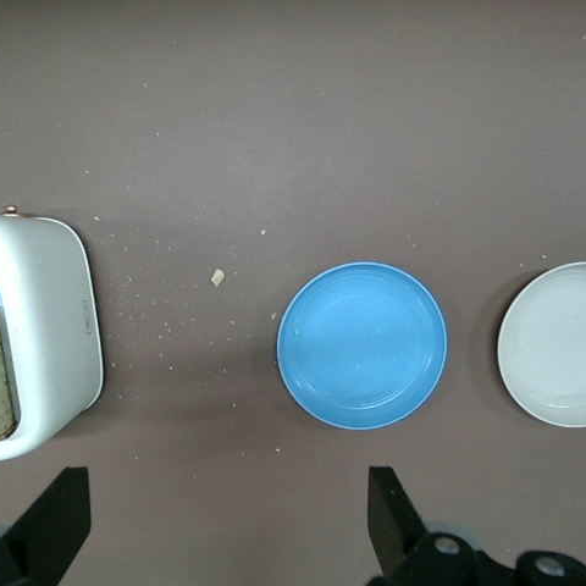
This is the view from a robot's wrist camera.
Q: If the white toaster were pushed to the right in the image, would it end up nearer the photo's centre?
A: yes
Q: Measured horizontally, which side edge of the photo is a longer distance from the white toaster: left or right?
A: right
